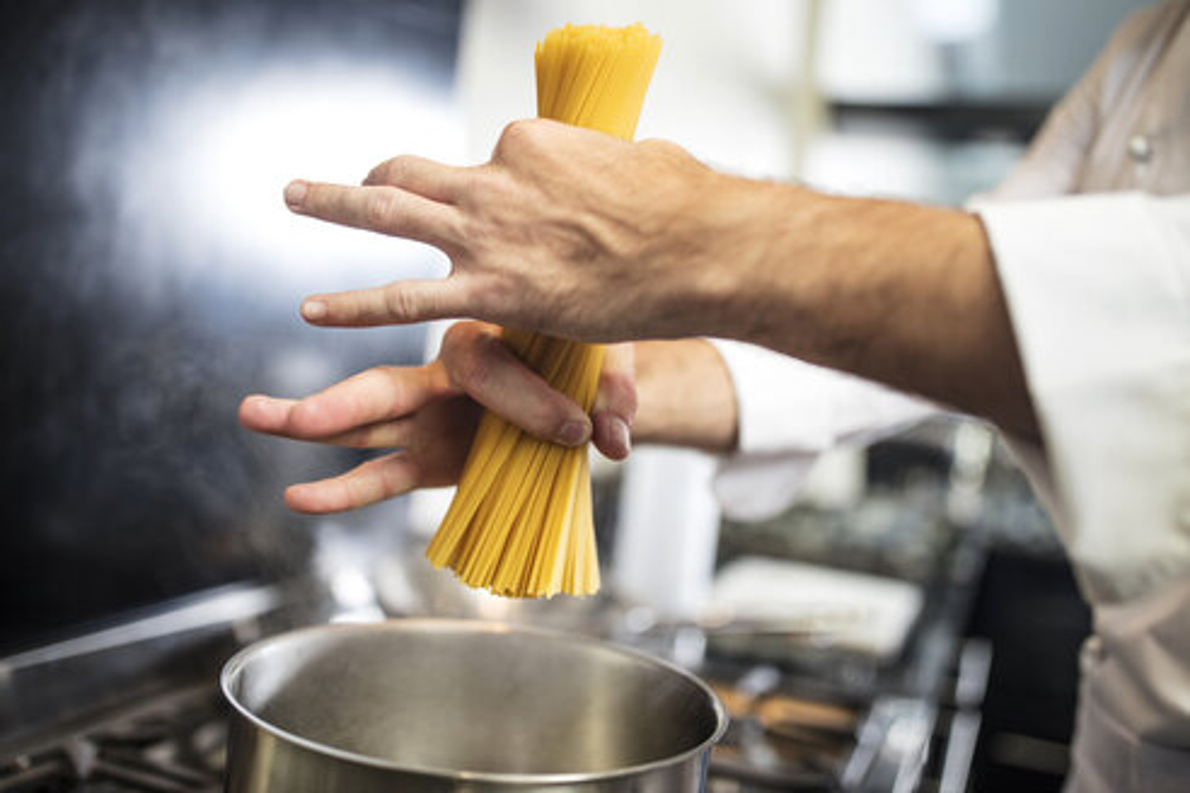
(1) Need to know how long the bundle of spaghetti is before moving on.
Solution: around 26.3 cm
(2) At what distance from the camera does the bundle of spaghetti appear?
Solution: Looks like 80.3 cm.
